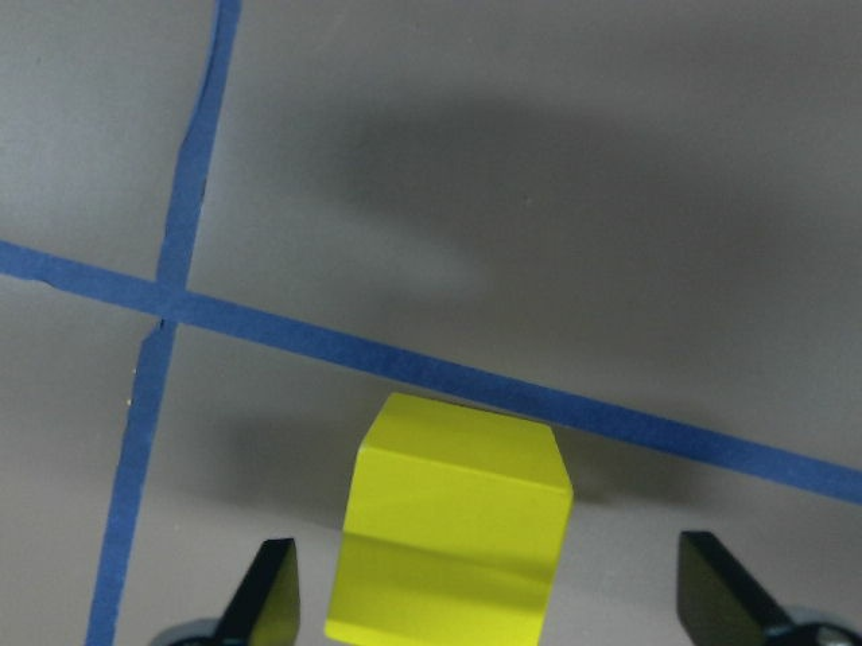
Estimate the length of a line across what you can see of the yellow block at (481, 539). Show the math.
Actual span ≈ 4.9 cm
Opposite edges: (346, 513), (560, 555)
Apparent span = sqrt((560 - 346)^2 + (555 - 513)^2) = 218 px
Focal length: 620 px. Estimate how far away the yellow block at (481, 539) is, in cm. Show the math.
Distance = focal length * actual span / apparent span = 620 * 4.9 / 218 = 13.9 cm
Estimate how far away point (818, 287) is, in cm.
17.7
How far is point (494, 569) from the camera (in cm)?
13.9
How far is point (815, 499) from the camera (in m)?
0.186
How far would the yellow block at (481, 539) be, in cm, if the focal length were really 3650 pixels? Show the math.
Distance = focal length * actual span / apparent span = 3650 * 4.9 / 218 = 82.0 cm
